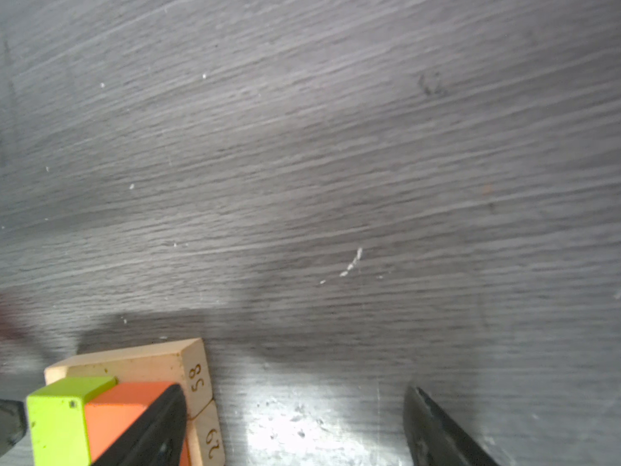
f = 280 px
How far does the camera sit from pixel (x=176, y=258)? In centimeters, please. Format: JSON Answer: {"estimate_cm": 11.9}
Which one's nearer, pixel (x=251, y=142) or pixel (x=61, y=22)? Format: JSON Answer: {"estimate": "pixel (x=251, y=142)"}
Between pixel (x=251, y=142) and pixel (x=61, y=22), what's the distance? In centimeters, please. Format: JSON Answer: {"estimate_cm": 11.8}
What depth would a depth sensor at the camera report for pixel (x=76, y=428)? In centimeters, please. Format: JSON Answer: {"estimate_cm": 9.6}
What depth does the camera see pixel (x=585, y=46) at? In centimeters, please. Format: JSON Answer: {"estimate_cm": 8.5}
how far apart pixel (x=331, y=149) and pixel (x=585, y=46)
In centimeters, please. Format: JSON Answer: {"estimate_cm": 7.6}
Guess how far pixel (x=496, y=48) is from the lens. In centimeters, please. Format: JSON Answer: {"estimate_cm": 9.0}
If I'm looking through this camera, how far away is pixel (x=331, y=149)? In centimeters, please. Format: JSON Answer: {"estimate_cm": 10.3}
